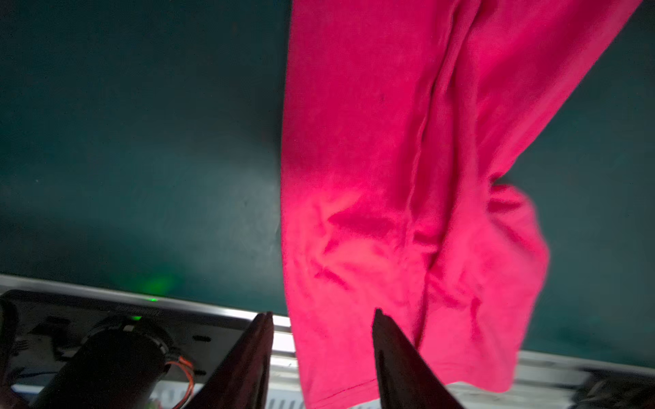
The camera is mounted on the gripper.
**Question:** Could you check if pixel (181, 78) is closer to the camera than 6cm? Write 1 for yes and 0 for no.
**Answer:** 0

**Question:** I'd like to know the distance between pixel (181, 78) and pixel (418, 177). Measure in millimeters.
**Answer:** It comes to 175mm.

